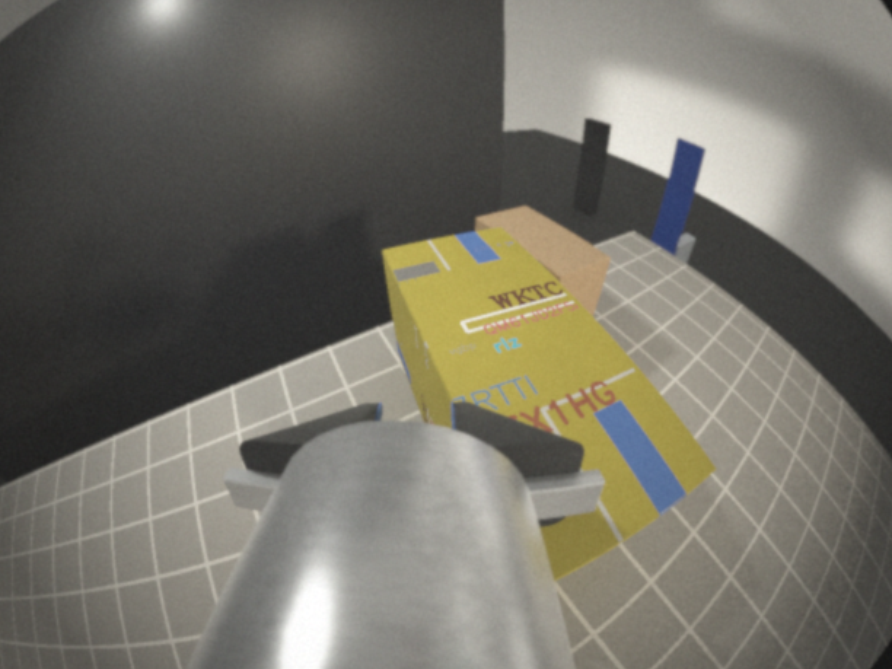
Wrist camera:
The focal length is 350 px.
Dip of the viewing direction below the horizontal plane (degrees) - 45 deg
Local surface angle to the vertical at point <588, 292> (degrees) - 0 deg
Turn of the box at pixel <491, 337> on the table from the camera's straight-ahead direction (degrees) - 20 deg
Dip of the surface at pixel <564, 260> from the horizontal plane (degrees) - 0 deg
